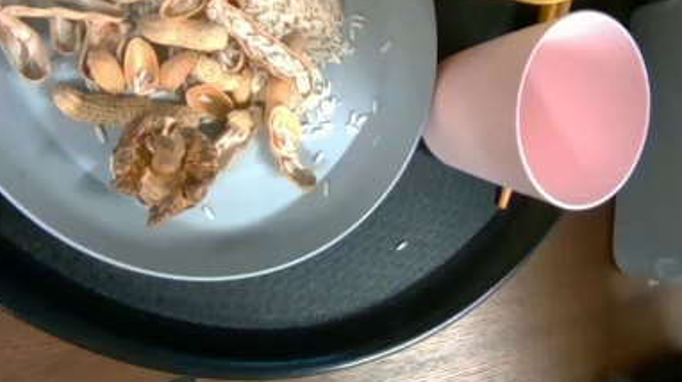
Depth comparison of the grey plate and the pink cup: the farther is the pink cup.
Side to side, the width of the pink cup is about 3.7 inches.
